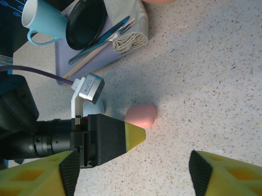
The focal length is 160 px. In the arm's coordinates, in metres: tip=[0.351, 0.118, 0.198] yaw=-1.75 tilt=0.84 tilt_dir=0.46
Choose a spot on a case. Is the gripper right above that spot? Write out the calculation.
Case: at (141, 115)
Where the gripper would land: (201, 139)
Gap right in the image: about -0.089 m
Gap up in the image: about 0.040 m
Image right, in the arm's axes = (cos(yaw), sin(yaw)) = (cos(-1.75), sin(-1.75)) = (-0.178, -0.984)
Image up, in the arm's axes = (-sin(yaw), cos(yaw)) = (0.984, -0.178)
Move = gap right * image right + gap up * image up = -0.089 * (-0.178, -0.984) + 0.040 * (0.984, -0.178) = (0.055, 0.080) m
Target = tip + move = (0.351, 0.118) + (0.055, 0.080) = (0.406, 0.198) m
Distance to move = sqrt(0.055^2 + 0.080^2) = 0.097 m
Lined up (within 0.02 m)? 0.097 >= 0.02, so no
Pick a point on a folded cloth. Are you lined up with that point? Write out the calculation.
Folded cloth: at (129, 30)
Where the gripper would land: (201, 139)
Gap right in the image: about -0.094 m
Gap up in the image: about 0.188 m
Image right, in the arm's axes = (cos(yaw), sin(yaw)) = (cos(-1.75), sin(-1.75)) = (-0.178, -0.984)
Image up, in the arm's axes = (-sin(yaw), cos(yaw)) = (0.984, -0.178)
Move = gap right * image right + gap up * image up = -0.094 * (-0.178, -0.984) + 0.188 * (0.984, -0.178) = (0.202, 0.059) m
Target = tip + move = (0.351, 0.118) + (0.202, 0.059) = (0.553, 0.177) m
Distance to move = sqrt(0.202^2 + 0.059^2) = 0.210 m
Lined up (within 0.02 m)? 0.210 >= 0.02, so no
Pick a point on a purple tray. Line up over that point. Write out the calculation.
Purple tray: at (107, 56)
Where the gripper would land: (201, 139)
Gap right in the image: about -0.189 m
Gap up in the image: about 0.184 m
Image right, in the arm's axes = (cos(yaw), sin(yaw)) = (cos(-1.75), sin(-1.75)) = (-0.178, -0.984)
Image up, in the arm's axes = (-sin(yaw), cos(yaw)) = (0.984, -0.178)
Move = gap right * image right + gap up * image up = -0.189 * (-0.178, -0.984) + 0.184 * (0.984, -0.178) = (0.215, 0.153) m
Target = tip + move = (0.351, 0.118) + (0.215, 0.153) = (0.566, 0.271) m
Distance to move = sqrt(0.215^2 + 0.153^2) = 0.264 m
Lined up before moving (within 0.02 m)? 0.264 >= 0.02, so no
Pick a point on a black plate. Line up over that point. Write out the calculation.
Black plate: at (86, 22)
Where the gripper would land: (201, 139)
Gap right in the image: about -0.253 m
Gap up in the image: about 0.292 m
Image right, in the arm's axes = (cos(yaw), sin(yaw)) = (cos(-1.75), sin(-1.75)) = (-0.178, -0.984)
Image up, in the arm's axes = (-sin(yaw), cos(yaw)) = (0.984, -0.178)
Move = gap right * image right + gap up * image up = -0.253 * (-0.178, -0.984) + 0.292 * (0.984, -0.178) = (0.332, 0.197) m
Target = tip + move = (0.351, 0.118) + (0.332, 0.197) = (0.683, 0.315) m
Distance to move = sqrt(0.332^2 + 0.197^2) = 0.386 m
Lined up before moving (within 0.02 m)? 0.386 >= 0.02, so no
